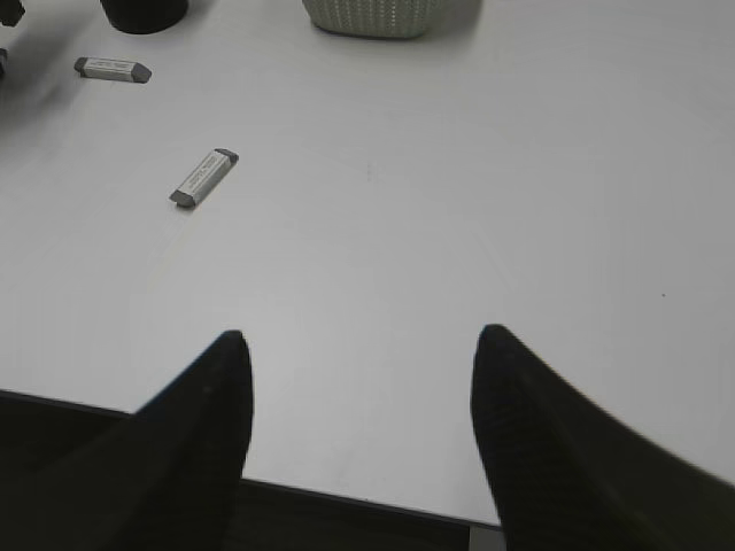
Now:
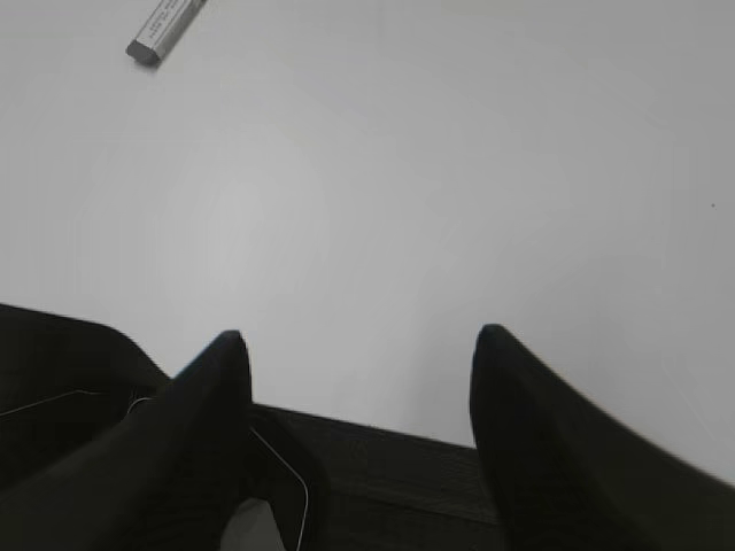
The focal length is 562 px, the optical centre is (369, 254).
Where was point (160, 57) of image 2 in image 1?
[196, 203]
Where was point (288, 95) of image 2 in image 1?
[295, 225]
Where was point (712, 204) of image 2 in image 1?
[660, 296]
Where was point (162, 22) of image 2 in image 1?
[200, 177]
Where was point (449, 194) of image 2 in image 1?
[430, 293]
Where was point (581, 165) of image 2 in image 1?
[541, 268]
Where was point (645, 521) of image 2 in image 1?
on the gripper
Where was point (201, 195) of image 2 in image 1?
[219, 301]
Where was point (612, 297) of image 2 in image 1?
[584, 376]
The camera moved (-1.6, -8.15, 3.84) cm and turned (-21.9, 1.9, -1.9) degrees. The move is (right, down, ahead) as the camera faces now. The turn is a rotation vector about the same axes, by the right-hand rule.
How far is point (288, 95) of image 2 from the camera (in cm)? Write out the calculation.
Same point in image 1: (295, 225)
Lens distortion: small
With the camera's turn undone = (295, 225) rotated by (21.9, -1.9, 1.9) degrees = (272, -10)
Parallax in y = -10 - 95 = -105 px
Pixels from centre = -10 - 254 = -264 px
Depth = (focal length * move down - pixels from centre * move ahead) / parallax = (562 * (-8.15) - (-264) * 3.84) / (-105) = (-4580.3 - (-1013.76)) / (-105) = -3566.54 / (-105) = 34.0 cm
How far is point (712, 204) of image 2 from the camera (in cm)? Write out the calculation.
Same point in image 1: (660, 296)
Lens distortion: small
With the camera's turn undone = (660, 296) rotated by (21.9, -1.9, 1.9) degrees = (650, 87)
Parallax in y = 87 - 204 = -117 px
Pixels from centre = 87 - 254 = -167 px
Depth = (focal length * move down - pixels from centre * move ahead) / parallax = (562 * (-8.15) - (-167) * 3.84) / (-117) = (-4580.3 - (-641.28)) / (-117) = -3939.02 / (-117) = 33.7 cm
